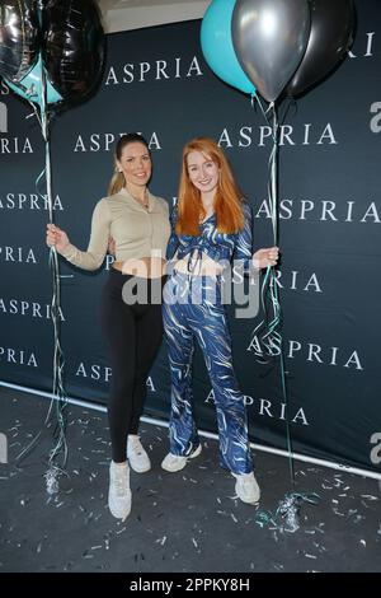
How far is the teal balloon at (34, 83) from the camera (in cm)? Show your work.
Opposite edges: (38, 56), (62, 101)
Physical size ≈ 19.9 cm
Size in the image = √((62 − 38)² + (101 − 56)²) = 51 px
Focal length ≈ 450 px
Depth = focal length × physical size / size in the image = 450 × 19.9 / 51 = 175.6 cm
